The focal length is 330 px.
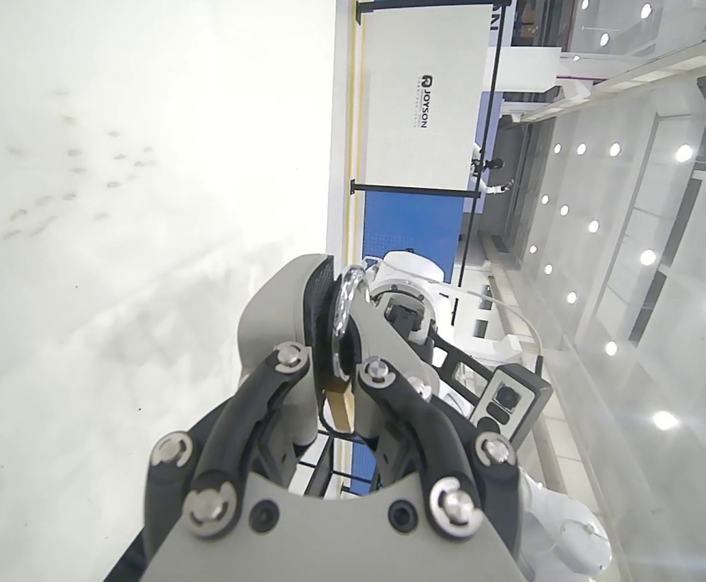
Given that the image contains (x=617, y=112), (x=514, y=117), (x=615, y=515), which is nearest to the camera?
(x=615, y=515)

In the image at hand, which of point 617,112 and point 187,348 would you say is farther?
point 617,112

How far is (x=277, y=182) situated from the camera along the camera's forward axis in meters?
0.423

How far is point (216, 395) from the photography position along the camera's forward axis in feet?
1.255

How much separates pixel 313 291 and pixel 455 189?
3418mm

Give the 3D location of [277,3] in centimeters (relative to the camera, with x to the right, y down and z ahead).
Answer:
(-8.2, -31.5, 34.1)

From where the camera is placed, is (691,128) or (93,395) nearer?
(93,395)

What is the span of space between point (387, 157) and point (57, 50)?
332.4 centimetres

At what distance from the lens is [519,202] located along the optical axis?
262.31 inches

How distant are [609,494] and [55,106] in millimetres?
6142

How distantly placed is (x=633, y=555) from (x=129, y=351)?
5.945 meters

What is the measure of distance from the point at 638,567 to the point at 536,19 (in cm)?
760.4

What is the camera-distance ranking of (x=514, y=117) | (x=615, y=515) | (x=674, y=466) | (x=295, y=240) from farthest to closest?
(x=514, y=117)
(x=615, y=515)
(x=674, y=466)
(x=295, y=240)

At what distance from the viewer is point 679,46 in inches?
122.90

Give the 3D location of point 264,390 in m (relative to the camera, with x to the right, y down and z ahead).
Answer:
(-0.023, 0.026, 0.083)

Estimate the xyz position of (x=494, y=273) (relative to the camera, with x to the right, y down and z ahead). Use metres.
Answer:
(2.885, -0.356, 6.721)

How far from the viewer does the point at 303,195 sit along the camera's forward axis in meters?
0.513

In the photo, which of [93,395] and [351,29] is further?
[351,29]

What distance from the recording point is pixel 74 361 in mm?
198

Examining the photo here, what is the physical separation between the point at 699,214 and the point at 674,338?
1404 mm

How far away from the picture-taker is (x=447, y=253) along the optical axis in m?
3.518

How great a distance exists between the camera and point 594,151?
5.057 metres

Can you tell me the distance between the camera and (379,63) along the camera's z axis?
291.5 centimetres
